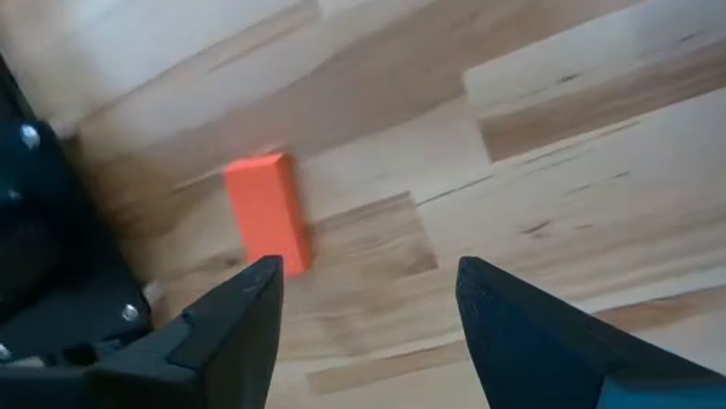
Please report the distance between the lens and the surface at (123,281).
roughly 249 millimetres
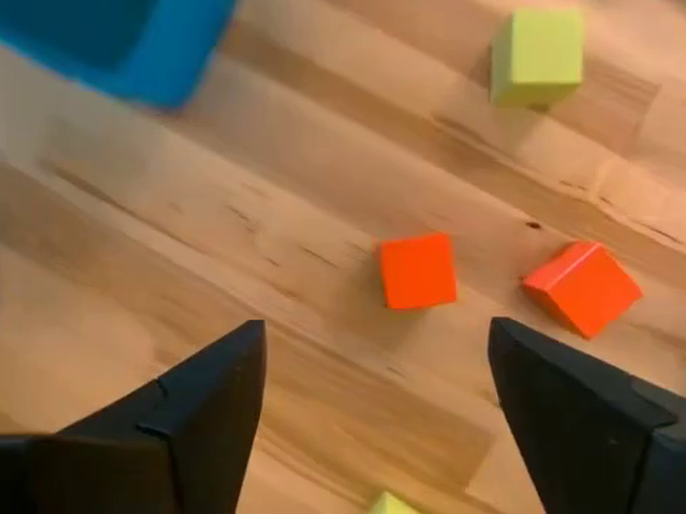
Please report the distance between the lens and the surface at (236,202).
roughly 229 millimetres
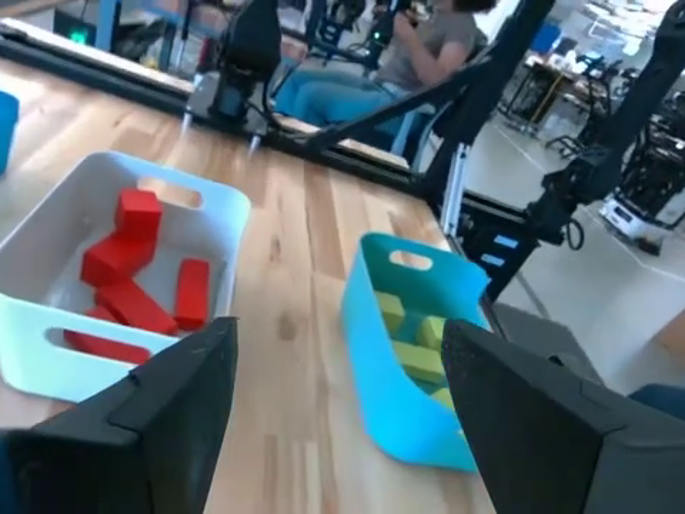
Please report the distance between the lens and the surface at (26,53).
roughly 616 millimetres
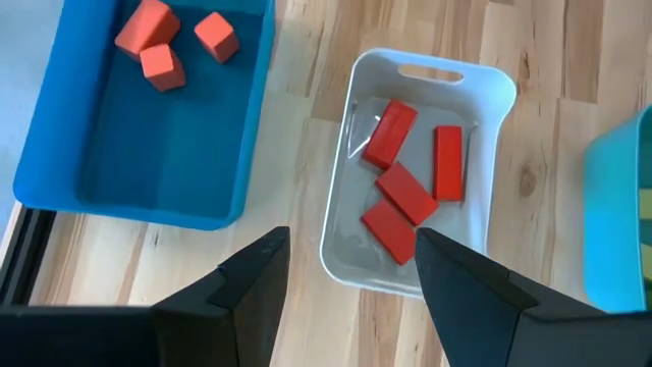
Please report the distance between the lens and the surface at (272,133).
roughly 346 millimetres
